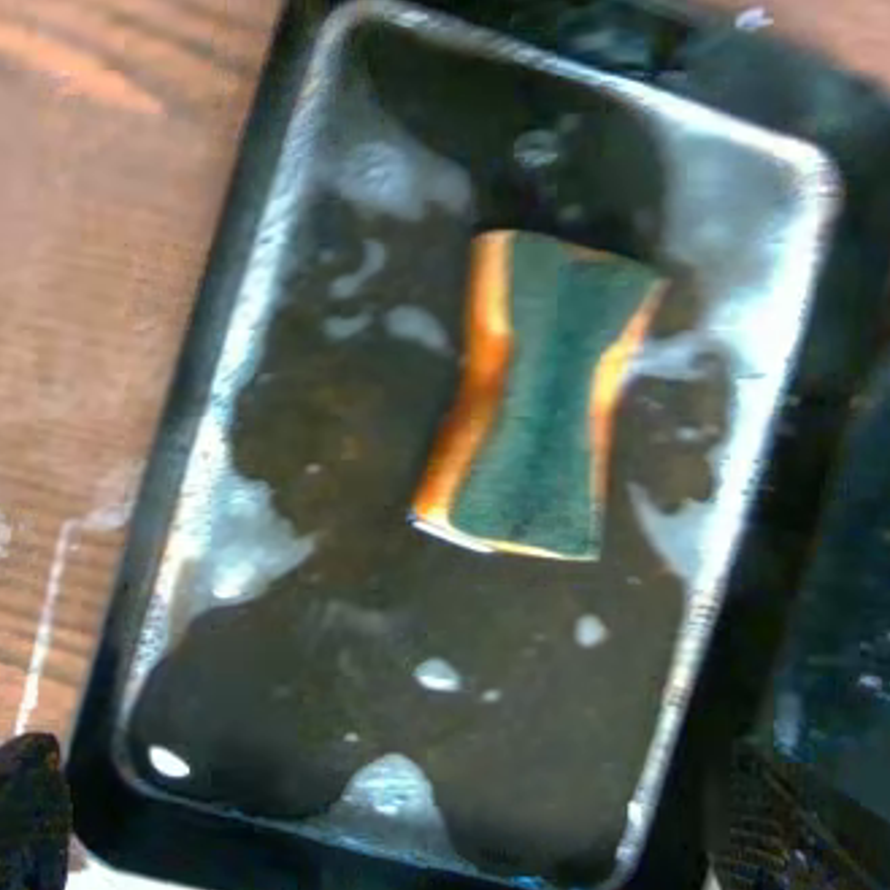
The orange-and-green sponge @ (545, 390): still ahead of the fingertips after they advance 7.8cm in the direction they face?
yes
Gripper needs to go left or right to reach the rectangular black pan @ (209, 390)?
left
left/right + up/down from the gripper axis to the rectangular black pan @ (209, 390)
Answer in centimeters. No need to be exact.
left: 5cm, down: 2cm
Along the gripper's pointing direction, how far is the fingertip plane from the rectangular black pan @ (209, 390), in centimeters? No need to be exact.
about 18cm
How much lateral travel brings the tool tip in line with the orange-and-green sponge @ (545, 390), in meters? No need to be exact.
right: 0.04m
